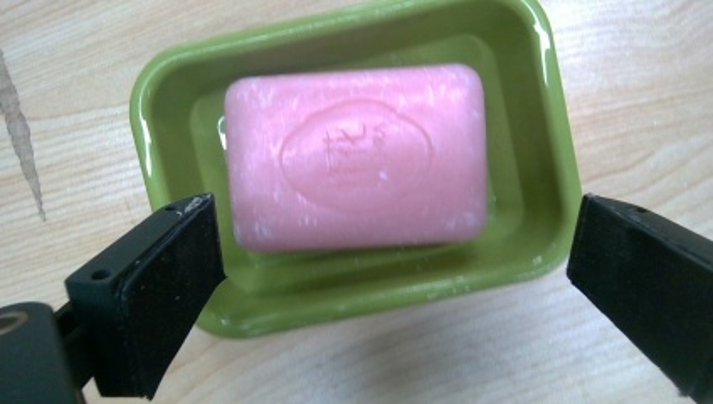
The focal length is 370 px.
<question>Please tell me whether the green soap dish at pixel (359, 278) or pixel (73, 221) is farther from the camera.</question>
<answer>Pixel (73, 221)</answer>
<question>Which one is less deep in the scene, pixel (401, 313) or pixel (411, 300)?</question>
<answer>Pixel (411, 300)</answer>
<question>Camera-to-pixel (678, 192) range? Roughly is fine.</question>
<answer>144 millimeters</answer>
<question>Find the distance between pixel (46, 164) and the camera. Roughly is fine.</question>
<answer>146 millimeters</answer>
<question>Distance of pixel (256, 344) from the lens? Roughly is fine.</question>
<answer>149 millimeters</answer>
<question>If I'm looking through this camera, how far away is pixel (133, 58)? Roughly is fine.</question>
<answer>143 millimeters</answer>
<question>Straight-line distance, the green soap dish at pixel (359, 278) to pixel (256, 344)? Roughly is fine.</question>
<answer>59 millimeters</answer>
